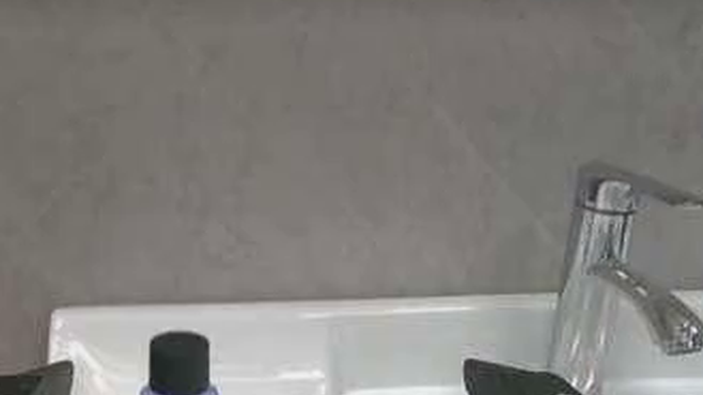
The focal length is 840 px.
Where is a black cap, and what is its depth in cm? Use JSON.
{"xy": [176, 353], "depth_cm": 46.2}
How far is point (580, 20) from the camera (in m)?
0.648
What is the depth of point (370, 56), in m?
0.638
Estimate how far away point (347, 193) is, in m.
0.663
